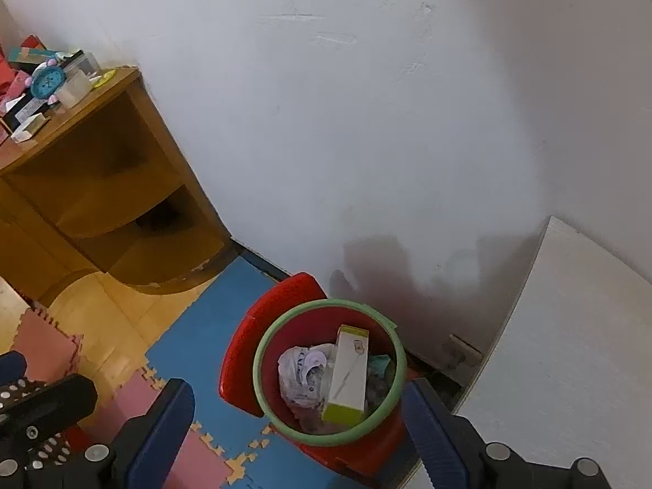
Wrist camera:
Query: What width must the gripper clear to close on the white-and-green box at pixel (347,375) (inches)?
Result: 1.9 in
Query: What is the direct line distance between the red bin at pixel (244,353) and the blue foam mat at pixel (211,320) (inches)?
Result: 22.1 in
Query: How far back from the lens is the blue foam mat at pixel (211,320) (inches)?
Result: 42.4 in
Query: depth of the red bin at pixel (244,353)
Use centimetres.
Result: 55.0 cm
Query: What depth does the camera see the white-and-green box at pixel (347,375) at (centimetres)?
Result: 46.2 cm
